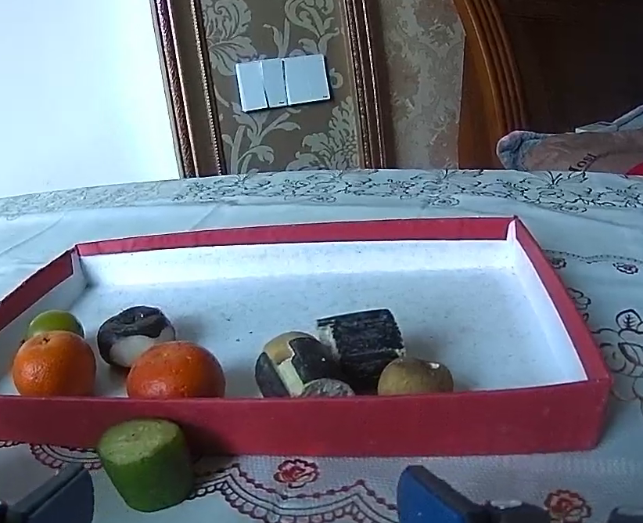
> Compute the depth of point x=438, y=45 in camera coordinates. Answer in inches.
48.8 inches
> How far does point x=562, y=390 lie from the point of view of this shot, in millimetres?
199 millimetres
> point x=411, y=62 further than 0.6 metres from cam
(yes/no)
Yes
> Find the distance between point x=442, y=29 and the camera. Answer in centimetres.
123.4 centimetres
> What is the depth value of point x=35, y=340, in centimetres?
26.6 centimetres
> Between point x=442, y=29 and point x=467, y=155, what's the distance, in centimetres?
29.3 centimetres
